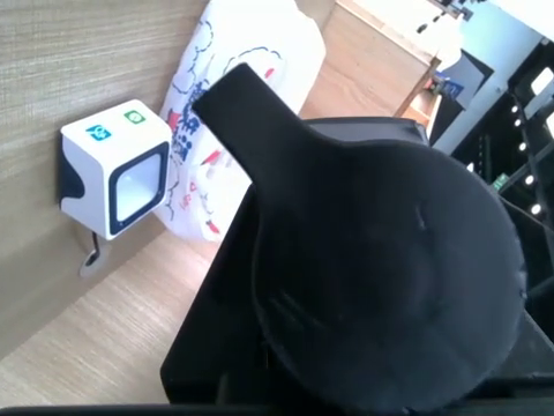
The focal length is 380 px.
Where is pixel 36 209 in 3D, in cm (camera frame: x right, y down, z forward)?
(-23.3, 0.2, 38.1)

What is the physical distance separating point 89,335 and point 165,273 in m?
0.159

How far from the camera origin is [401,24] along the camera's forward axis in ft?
2.827

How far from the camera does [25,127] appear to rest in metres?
0.305

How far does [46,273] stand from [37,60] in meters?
0.285

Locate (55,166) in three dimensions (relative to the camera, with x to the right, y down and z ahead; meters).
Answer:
(-0.206, -0.038, 0.366)

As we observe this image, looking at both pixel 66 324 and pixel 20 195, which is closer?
pixel 20 195

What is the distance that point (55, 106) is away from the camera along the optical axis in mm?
318

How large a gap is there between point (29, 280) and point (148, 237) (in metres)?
0.244

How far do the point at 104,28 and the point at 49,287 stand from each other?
0.339m

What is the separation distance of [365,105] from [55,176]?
0.673 m

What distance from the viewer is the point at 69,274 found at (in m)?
0.517

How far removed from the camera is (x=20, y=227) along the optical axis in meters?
0.377

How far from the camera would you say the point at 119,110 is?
0.375 meters

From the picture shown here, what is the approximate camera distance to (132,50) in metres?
0.353

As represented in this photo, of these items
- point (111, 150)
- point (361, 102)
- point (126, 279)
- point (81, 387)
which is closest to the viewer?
point (111, 150)

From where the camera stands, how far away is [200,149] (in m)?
0.439

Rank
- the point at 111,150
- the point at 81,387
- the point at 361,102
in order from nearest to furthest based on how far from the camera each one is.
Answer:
the point at 111,150, the point at 81,387, the point at 361,102

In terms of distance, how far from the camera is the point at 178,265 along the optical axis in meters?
0.701

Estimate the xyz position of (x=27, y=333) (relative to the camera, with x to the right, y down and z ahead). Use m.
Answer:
(-0.322, 0.163, 0.506)

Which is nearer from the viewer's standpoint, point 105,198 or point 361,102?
point 105,198

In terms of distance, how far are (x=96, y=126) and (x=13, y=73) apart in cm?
8.7

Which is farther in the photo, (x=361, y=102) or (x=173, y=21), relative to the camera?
(x=361, y=102)
